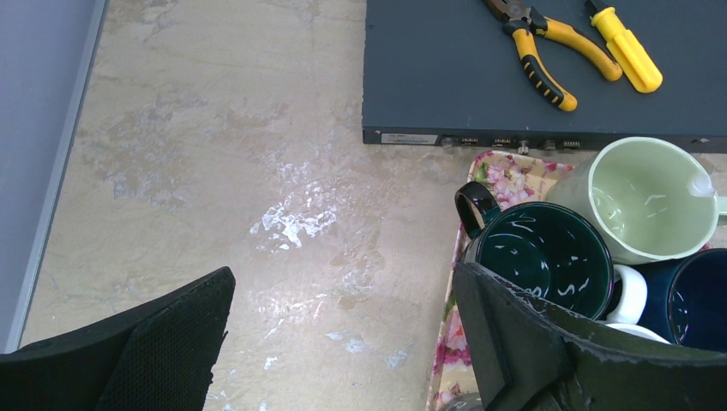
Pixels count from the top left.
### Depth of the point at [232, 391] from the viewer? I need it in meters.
Around 0.304 meters

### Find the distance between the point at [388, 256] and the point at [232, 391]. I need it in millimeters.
Around 173 millimeters

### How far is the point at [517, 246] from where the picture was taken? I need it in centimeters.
Around 30.7 centimeters

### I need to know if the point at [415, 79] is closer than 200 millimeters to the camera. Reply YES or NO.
NO

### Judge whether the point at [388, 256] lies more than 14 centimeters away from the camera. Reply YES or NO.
YES

